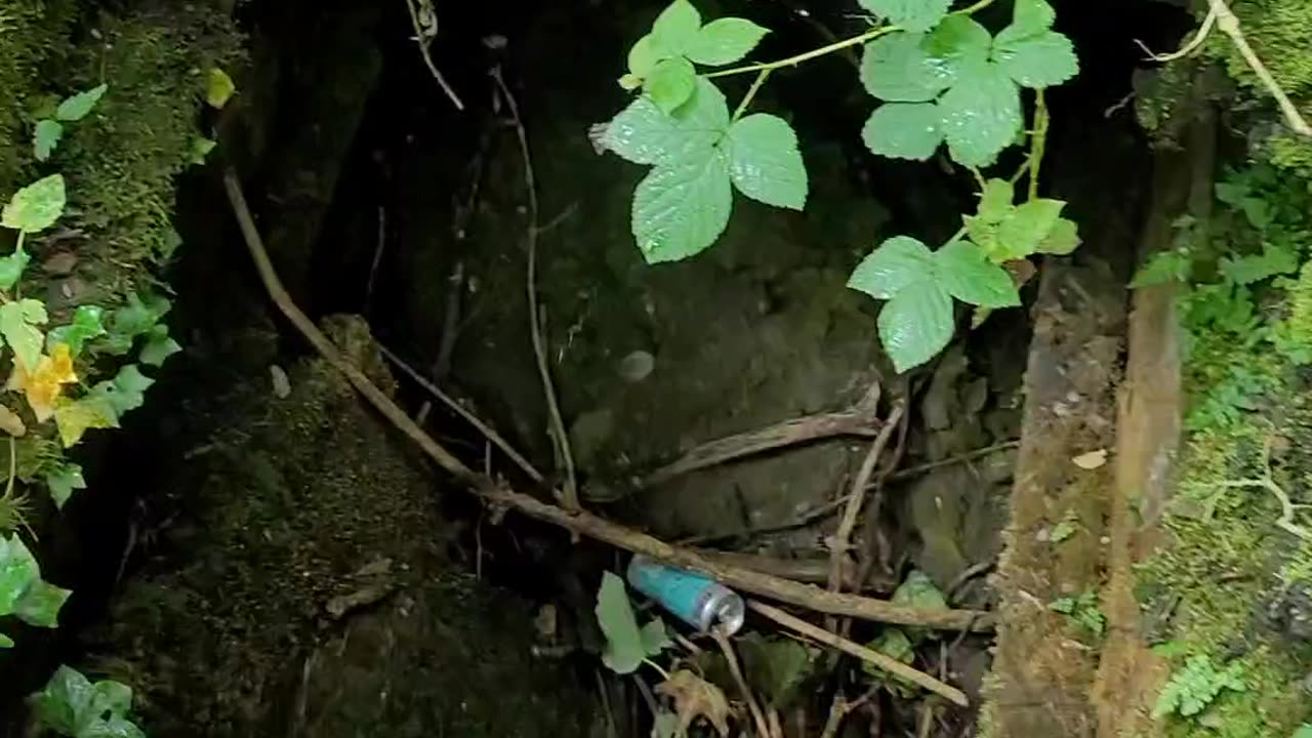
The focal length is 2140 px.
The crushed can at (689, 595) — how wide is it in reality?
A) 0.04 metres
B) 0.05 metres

B

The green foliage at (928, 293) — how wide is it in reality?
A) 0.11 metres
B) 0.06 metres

A

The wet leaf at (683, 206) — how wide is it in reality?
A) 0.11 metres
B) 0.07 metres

B

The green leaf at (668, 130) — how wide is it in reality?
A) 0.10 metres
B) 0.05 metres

B

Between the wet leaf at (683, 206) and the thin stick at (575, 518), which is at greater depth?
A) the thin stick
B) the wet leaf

A

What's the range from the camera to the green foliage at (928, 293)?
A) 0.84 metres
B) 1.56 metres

B

